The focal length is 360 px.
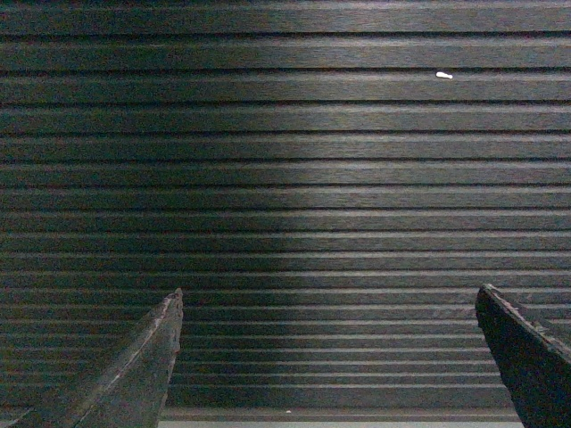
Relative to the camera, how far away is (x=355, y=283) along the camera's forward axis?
353 mm

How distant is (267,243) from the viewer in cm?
32.8

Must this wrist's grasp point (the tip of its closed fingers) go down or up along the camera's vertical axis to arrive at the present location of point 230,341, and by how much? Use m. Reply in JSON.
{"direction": "down", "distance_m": 0.110}

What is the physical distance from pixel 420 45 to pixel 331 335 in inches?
11.41

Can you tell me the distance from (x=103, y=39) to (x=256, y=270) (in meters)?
0.22

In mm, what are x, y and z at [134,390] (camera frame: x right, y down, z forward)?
(-33, 36, 75)

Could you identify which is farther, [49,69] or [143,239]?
[143,239]

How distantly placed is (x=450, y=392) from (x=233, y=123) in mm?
398

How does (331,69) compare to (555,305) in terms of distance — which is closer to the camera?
(331,69)

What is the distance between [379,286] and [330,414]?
19.7cm

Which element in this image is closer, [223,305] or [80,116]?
[80,116]

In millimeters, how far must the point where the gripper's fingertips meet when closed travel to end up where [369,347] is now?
330

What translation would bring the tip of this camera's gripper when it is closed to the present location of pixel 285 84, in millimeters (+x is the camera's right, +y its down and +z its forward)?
(-14, -121, 156)

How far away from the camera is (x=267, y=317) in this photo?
377mm

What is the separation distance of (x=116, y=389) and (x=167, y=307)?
0.03 meters

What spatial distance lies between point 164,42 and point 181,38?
1.2cm

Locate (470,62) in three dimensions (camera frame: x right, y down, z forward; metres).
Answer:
(0.126, -0.111, 0.252)

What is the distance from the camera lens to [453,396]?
43.1cm

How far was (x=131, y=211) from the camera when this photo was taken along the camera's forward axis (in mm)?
312

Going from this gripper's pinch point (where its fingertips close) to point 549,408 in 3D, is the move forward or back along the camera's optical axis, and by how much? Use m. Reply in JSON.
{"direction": "back", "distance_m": 0.028}

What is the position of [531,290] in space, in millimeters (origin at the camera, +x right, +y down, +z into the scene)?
(236, 69, 354)

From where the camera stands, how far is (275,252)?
334 millimetres

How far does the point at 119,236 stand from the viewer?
325mm

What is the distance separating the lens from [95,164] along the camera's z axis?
0.955 ft

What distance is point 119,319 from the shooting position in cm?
37.2
